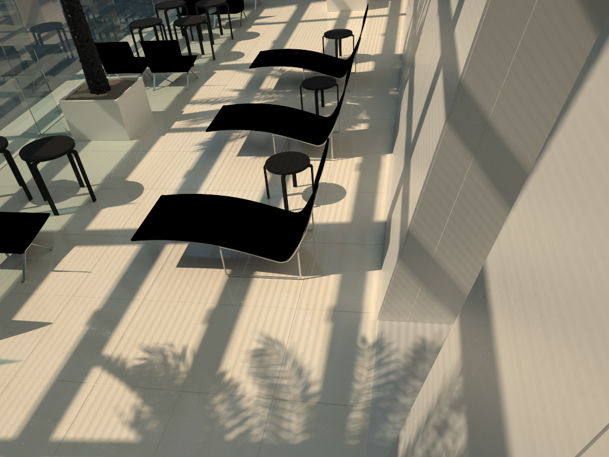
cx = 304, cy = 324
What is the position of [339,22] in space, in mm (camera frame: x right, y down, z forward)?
(832, -7237, 12402)

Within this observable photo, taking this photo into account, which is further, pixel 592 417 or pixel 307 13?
pixel 307 13

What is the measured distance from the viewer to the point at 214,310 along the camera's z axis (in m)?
5.25

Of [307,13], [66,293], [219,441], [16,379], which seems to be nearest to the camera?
[219,441]

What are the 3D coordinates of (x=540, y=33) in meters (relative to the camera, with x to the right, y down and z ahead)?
(1.42, -1.75, 3.11)

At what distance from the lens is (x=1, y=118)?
7940mm

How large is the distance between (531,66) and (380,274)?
255 centimetres

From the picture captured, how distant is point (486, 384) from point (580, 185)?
26.1 inches

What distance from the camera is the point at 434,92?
4417 millimetres

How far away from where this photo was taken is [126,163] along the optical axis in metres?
7.79

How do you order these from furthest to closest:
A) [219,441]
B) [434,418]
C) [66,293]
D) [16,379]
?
[66,293], [16,379], [219,441], [434,418]

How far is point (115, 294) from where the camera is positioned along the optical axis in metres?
5.56

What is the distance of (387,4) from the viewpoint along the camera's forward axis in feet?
43.4

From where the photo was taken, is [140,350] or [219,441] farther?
[140,350]

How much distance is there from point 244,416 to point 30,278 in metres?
3.33

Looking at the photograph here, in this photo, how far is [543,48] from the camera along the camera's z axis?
3163 mm

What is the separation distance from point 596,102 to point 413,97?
5.24 m

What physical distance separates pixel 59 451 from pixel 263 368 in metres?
1.79

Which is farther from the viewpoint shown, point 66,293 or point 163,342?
point 66,293

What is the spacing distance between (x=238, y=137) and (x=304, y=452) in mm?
5822

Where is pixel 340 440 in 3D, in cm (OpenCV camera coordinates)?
(28, 89, 404)

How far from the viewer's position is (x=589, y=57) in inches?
56.7

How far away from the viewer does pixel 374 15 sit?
12.6 meters
